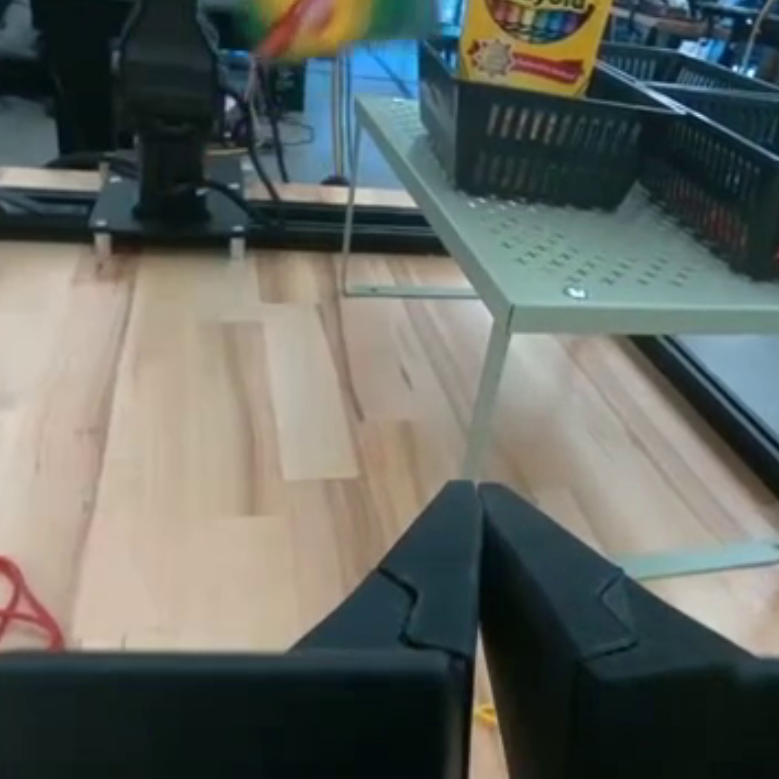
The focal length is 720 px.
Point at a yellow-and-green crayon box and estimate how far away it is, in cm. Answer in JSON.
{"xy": [535, 27], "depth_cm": 35.0}
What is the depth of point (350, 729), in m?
0.03
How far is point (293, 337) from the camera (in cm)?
51.2
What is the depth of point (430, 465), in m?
0.41
